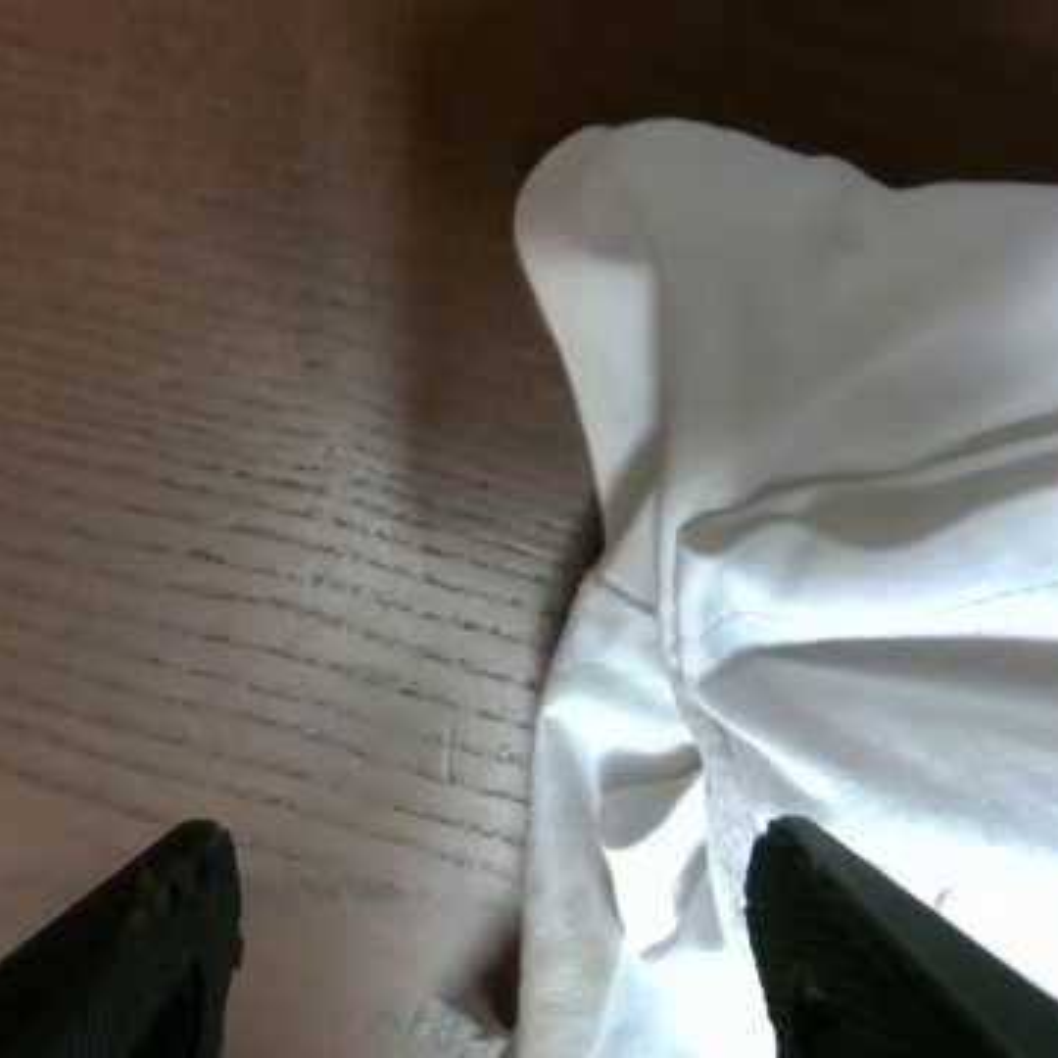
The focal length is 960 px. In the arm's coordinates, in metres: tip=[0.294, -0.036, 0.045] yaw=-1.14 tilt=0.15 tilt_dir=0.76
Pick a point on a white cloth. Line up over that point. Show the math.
White cloth: pixel (1000, 612)
Going straight down, the gripper lands at: (508, 633)
Error right in the picture ≈ 0.069 m
Error up in the picture ≈ 0.011 m
Picture right, in the arm's axes = (cos(yaw), sin(yaw)) = (cos(-1.14), sin(-1.14)) = (0.418, -0.909)
Picture up, in the arm's axes = (-sin(yaw), cos(yaw)) = (0.909, 0.418)
Move = error right × picture right + error up × picture up = 0.069 × (0.418, -0.909) + 0.011 × (0.909, 0.418) = (0.039, -0.058) m
Target = tip + move = (0.294, -0.036) + (0.039, -0.058) = (0.333, -0.094) m
Length of the move = √(0.039² + (-0.058)²) = 0.070 m
Lined up before moving (within 0.02 m)? 0.070 ≥ 0.02, so no
